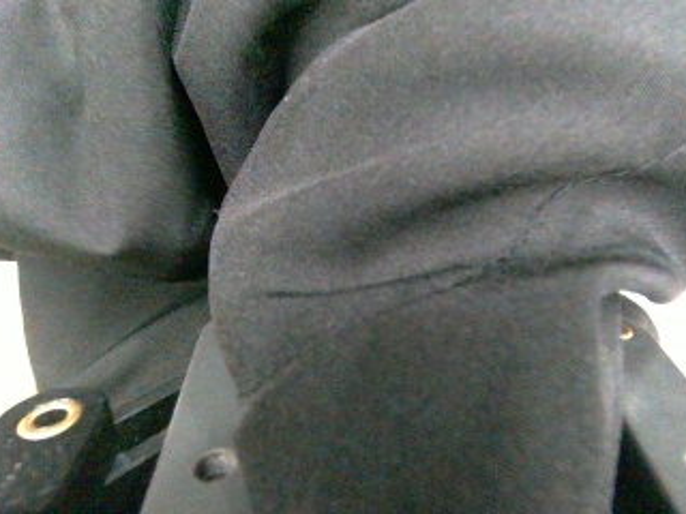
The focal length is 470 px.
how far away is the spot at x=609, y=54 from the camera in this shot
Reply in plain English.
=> Relative to the camera, the spot at x=609, y=54 sits at a depth of 62 millimetres.
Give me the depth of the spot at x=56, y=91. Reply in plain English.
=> The spot at x=56, y=91 appears at a camera distance of 114 millimetres.
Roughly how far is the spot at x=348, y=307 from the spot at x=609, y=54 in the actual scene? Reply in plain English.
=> A string stretched from the spot at x=348, y=307 to the spot at x=609, y=54 would measure 51 millimetres.
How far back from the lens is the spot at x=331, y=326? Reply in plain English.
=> The distance from the camera to the spot at x=331, y=326 is 67 millimetres.
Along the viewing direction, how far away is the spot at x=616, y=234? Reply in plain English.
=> Looking through the camera, the spot at x=616, y=234 is about 64 millimetres away.
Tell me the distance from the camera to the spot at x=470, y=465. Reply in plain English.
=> The spot at x=470, y=465 lies at roughly 58 millimetres from the camera.
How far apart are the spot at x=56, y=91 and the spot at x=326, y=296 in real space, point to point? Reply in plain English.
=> The actual distance between the spot at x=56, y=91 and the spot at x=326, y=296 is close to 92 millimetres.
